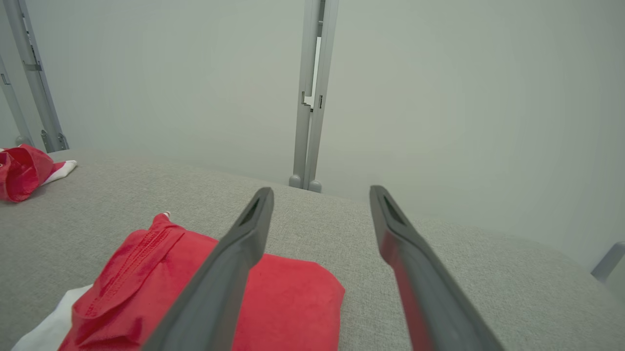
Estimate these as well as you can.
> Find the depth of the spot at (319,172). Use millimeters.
~768mm
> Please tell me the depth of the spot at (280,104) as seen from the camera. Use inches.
~28.2in
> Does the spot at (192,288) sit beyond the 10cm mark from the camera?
no
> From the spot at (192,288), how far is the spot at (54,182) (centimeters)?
~50.9cm
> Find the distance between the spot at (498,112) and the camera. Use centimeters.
~59.1cm
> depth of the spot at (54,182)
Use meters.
~0.382m
